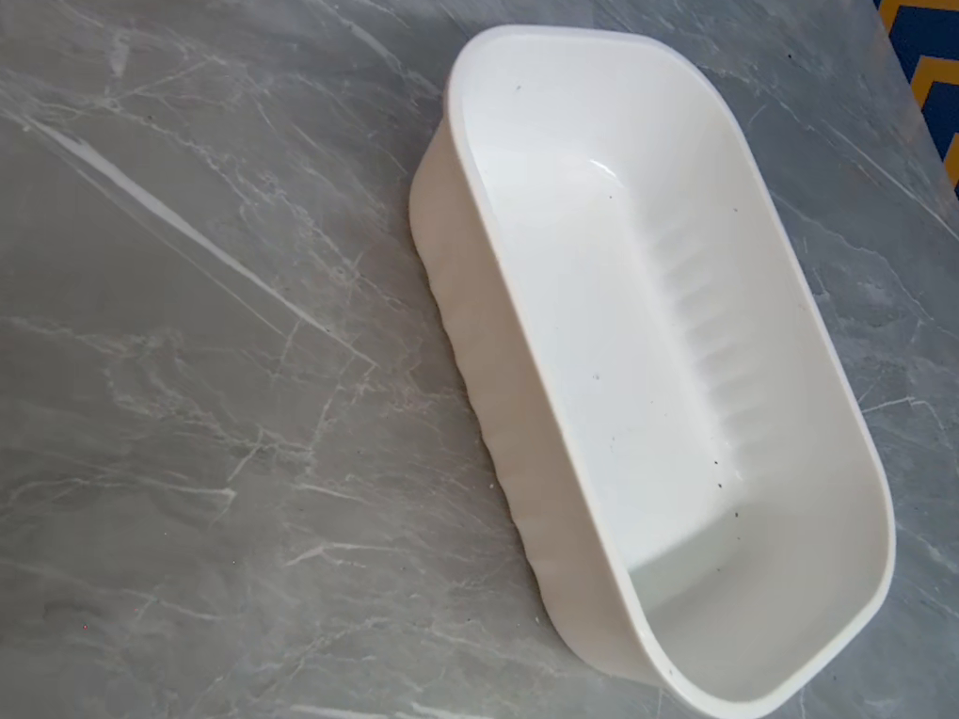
Distance of the white bin at (662, 399) from the lens (millimetres)? Roughly is fine. Number only. 315
Give an estimate of the overall length of the white bin at (662, 399). (Unit: millimetres) Roughly is fine. Number only. 243
